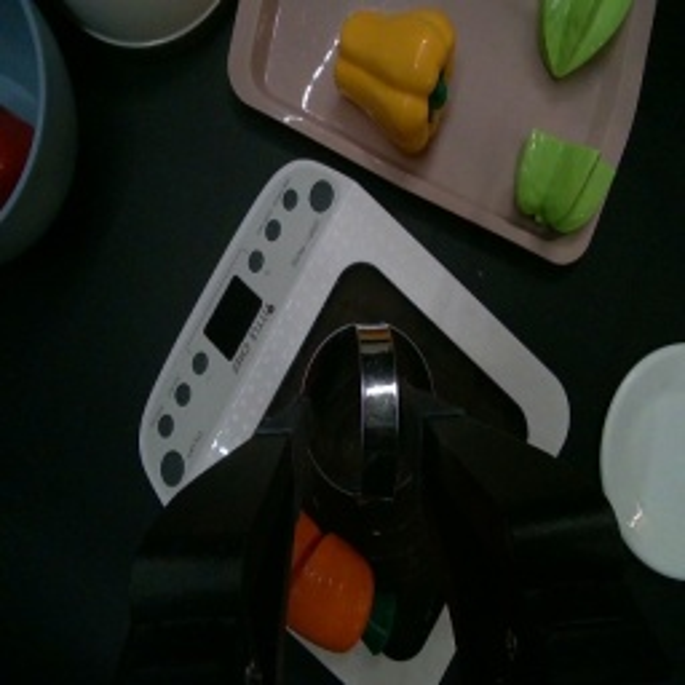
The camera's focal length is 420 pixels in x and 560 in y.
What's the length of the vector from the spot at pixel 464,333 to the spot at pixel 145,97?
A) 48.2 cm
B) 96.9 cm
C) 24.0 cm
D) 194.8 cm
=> C
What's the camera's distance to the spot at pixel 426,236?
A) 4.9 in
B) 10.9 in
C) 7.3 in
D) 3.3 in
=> B
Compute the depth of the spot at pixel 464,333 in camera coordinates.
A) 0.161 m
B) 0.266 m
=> B
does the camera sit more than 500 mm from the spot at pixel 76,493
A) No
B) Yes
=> A
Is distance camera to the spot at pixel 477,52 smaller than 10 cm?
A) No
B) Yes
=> A
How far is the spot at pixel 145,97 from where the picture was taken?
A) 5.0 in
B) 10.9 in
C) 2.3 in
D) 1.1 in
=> B
